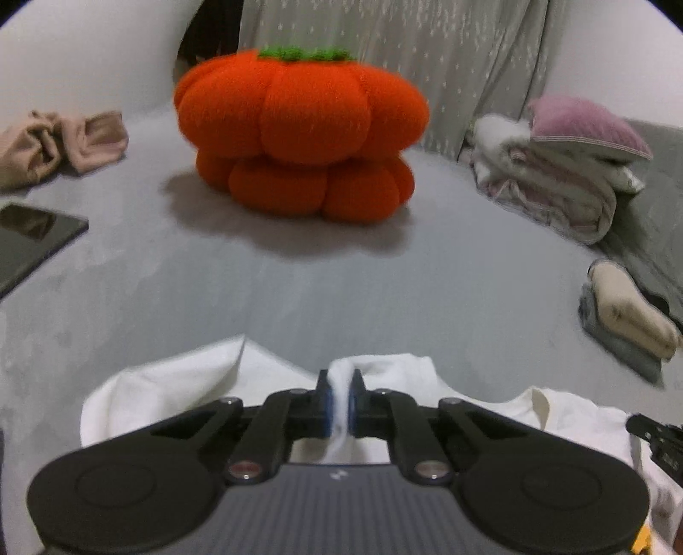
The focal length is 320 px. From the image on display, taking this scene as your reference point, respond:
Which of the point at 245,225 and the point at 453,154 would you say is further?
the point at 453,154

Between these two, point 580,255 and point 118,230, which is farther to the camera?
point 580,255

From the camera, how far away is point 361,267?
362 millimetres

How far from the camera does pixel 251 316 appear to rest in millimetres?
258

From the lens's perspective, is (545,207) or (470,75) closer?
(545,207)

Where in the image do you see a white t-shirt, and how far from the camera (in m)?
(179,386), 0.158 m

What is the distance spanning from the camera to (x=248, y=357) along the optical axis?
0.21m

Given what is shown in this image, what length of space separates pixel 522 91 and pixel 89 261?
8.590 feet

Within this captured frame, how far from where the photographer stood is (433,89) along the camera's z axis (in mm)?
1796

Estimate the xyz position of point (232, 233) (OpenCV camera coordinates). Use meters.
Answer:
(-0.125, -0.078, 0.353)

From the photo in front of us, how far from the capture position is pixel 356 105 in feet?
0.97

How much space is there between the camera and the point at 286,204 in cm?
39.4

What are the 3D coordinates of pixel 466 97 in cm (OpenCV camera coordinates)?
(89.5, -142.7, 178.2)

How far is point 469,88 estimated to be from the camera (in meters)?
1.74

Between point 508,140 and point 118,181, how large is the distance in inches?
38.17

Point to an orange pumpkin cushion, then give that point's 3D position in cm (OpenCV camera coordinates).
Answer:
[299, 136], at (-4.1, -16.9, 29.8)

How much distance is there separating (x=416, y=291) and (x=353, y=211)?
5.90 inches

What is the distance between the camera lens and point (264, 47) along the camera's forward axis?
5.705ft

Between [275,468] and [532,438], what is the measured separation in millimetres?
63

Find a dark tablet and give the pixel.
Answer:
(30,239)
